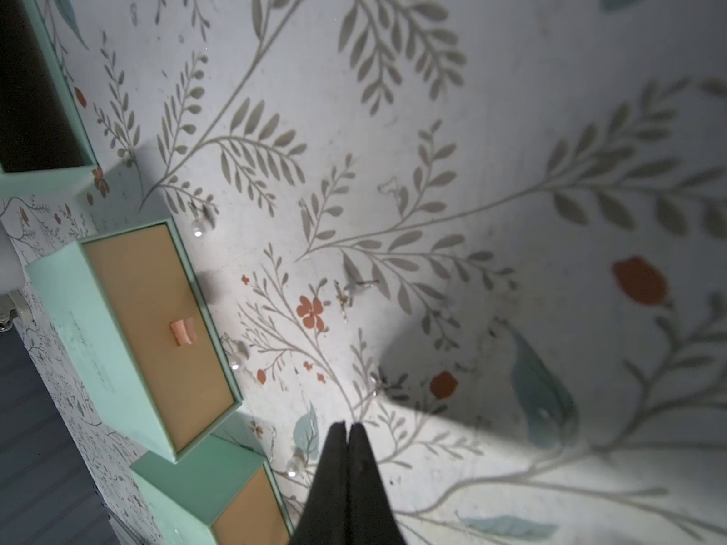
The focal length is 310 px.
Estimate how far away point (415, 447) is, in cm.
10.0
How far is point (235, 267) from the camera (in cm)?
12.1
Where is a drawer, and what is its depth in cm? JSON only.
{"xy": [117, 284], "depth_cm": 11.6}
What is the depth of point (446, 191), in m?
0.070
